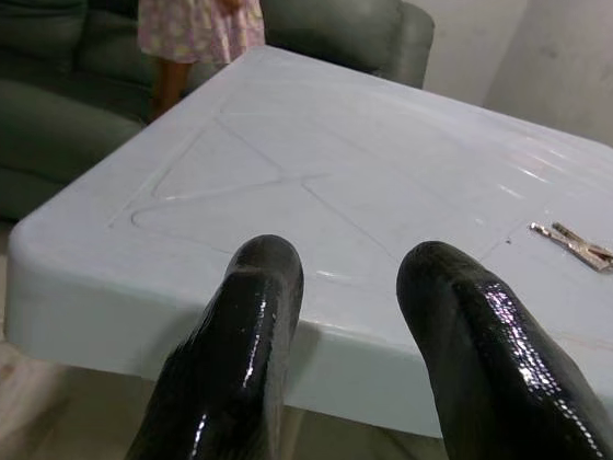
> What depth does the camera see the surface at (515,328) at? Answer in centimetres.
About 6.6 centimetres.
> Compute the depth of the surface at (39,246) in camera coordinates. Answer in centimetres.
About 15.9 centimetres.
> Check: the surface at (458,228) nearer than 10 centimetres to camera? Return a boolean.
False
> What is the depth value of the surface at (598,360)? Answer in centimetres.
About 20.3 centimetres.
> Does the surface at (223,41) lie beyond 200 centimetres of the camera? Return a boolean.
False
